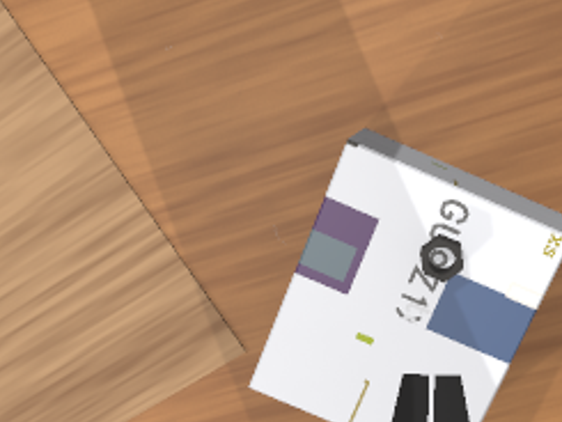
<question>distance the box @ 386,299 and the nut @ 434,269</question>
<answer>21 mm</answer>
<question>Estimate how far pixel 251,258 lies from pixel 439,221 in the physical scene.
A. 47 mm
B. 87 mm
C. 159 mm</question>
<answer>B. 87 mm</answer>
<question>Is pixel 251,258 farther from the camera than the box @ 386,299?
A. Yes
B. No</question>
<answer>A. Yes</answer>
